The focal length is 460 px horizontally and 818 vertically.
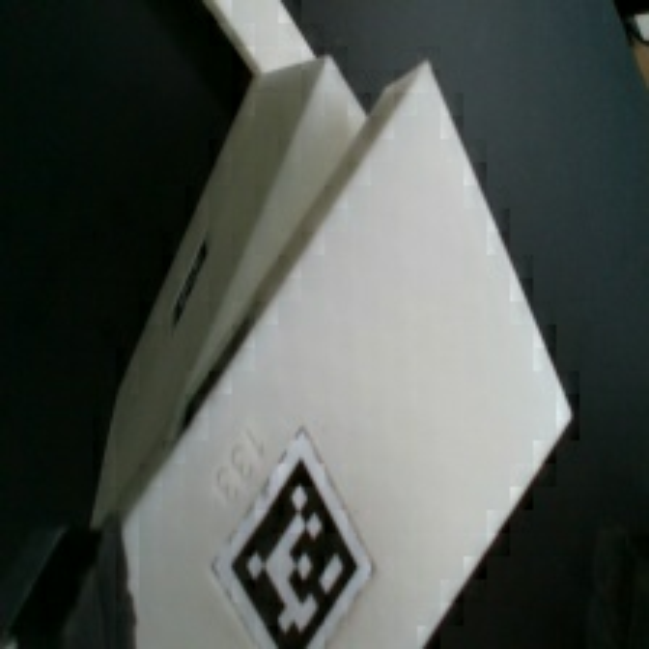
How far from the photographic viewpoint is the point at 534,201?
306 mm

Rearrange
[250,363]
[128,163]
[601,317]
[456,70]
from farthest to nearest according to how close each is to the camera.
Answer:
1. [601,317]
2. [456,70]
3. [128,163]
4. [250,363]

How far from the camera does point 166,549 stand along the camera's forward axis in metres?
0.093

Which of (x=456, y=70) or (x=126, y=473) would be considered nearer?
(x=126, y=473)

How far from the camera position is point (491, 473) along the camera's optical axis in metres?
0.104

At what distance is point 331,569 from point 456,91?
0.224 metres

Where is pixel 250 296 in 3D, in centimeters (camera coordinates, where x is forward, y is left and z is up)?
(11.9, 2.0, 0.3)

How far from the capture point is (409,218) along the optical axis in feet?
0.313

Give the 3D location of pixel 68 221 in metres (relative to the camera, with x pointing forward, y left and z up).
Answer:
(0.230, 0.131, 0.028)

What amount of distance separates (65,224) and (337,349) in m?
0.192

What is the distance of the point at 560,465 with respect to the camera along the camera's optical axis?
1.124ft

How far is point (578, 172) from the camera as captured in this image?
313 mm

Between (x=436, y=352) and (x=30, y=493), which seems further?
(x=30, y=493)

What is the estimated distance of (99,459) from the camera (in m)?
0.248

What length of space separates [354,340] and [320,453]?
16mm

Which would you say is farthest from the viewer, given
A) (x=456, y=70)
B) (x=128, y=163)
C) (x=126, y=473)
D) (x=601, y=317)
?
(x=601, y=317)

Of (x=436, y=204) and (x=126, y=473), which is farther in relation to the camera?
(x=126, y=473)

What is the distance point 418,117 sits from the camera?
0.093 m

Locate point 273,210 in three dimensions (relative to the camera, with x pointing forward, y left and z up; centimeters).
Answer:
(12.1, 1.5, 1.6)

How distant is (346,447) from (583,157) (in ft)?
0.932

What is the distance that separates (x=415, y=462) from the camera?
0.332 ft

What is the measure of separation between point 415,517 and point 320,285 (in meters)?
0.037

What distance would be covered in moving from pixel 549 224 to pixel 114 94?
27.1 cm
